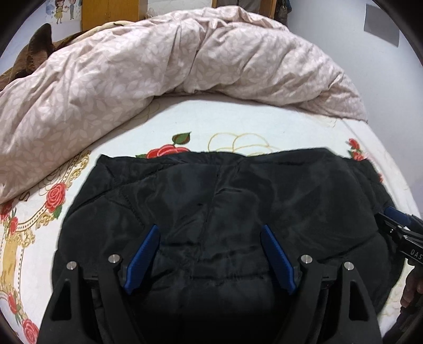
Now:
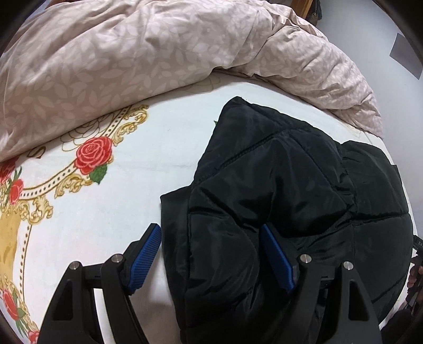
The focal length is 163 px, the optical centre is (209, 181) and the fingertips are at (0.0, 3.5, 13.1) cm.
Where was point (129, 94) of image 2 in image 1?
[74, 146]
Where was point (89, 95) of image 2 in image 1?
[46, 154]
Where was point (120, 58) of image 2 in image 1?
[56, 124]
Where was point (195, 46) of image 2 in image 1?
[111, 91]
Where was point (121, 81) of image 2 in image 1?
[63, 140]
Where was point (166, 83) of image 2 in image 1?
[99, 129]
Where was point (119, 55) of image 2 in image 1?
[54, 122]
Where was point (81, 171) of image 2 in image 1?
[49, 210]
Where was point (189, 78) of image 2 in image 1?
[122, 116]
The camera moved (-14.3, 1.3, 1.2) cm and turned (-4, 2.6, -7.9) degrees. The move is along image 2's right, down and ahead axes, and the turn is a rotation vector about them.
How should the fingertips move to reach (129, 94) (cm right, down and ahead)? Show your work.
Match in image 1: (74, 146)
Lens distortion: too large to triangulate
Depth ~ 20.5 cm
Right of the camera ~ -12.3 cm
Down from the camera ~ -13.5 cm
Offset = (right, down, depth) - fingertips = (-12.3, -13.5, 20.5) - (0.0, 3.5, 13.1) = (-12.3, -17.0, 7.4) cm
Between the fingers? no
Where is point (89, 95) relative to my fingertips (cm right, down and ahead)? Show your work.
Match in image 1: (46, 154)
Lens distortion: too large to triangulate
Depth ~ 15.7 cm
Right of the camera ~ -16.7 cm
Down from the camera ~ -11.9 cm
Offset = (right, down, depth) - fingertips = (-16.7, -11.9, 15.7) - (0.0, 3.5, 13.1) = (-16.7, -15.4, 2.6) cm
Between the fingers? no
